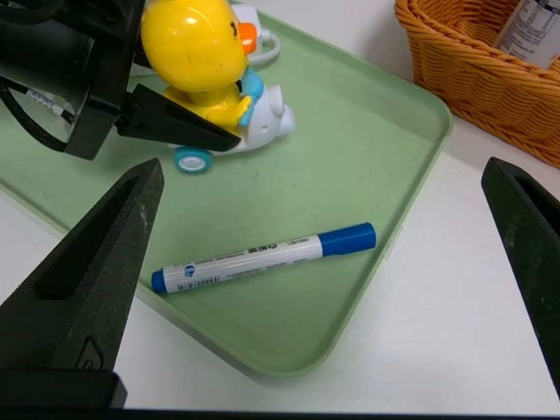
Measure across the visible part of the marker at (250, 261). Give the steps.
Actual span ≈ 14.5 cm
Opposite edges: (150, 283), (376, 234)
Span in pixels = √((376 - 150)² + (283 - 234)²) = 231 px
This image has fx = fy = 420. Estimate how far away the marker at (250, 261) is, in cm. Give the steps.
Distance = focal length × actual span / span in pixels = 420 × 14.5 / 231 = 26.4 cm
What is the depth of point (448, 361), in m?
0.254
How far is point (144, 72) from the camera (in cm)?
35.0
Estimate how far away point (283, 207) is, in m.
0.302
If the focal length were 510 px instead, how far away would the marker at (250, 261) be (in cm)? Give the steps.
Distance = focal length × actual span / span in pixels = 510 × 14.5 / 231 = 32.0 cm
